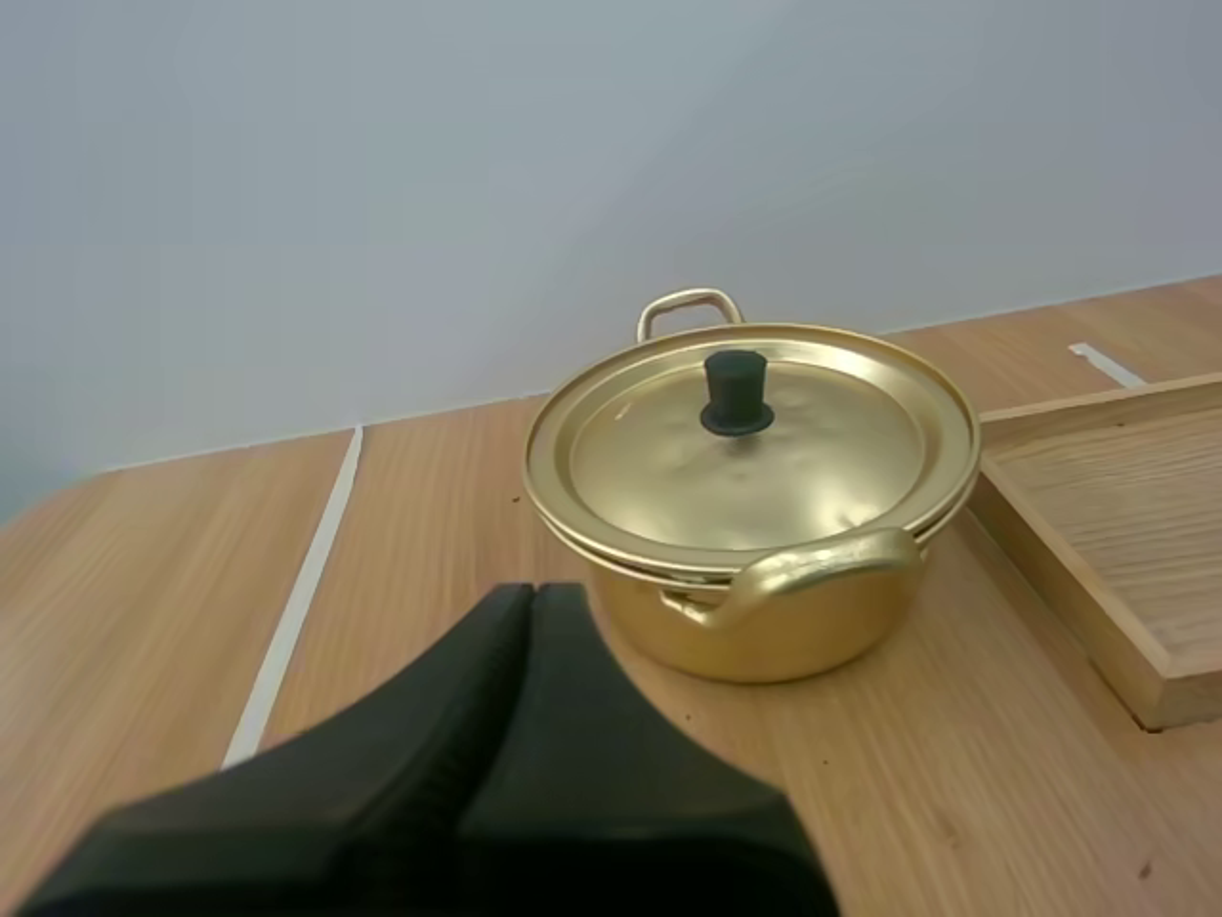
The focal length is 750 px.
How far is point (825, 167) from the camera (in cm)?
44.0
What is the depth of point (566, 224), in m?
0.444
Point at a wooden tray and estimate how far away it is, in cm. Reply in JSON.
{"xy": [1096, 495], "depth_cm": 32.0}
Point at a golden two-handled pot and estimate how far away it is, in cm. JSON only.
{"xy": [753, 482], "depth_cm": 25.4}
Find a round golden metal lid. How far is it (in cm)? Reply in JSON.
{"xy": [867, 444], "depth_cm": 26.6}
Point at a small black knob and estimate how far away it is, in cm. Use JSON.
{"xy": [736, 411], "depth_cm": 27.4}
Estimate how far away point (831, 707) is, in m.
0.262
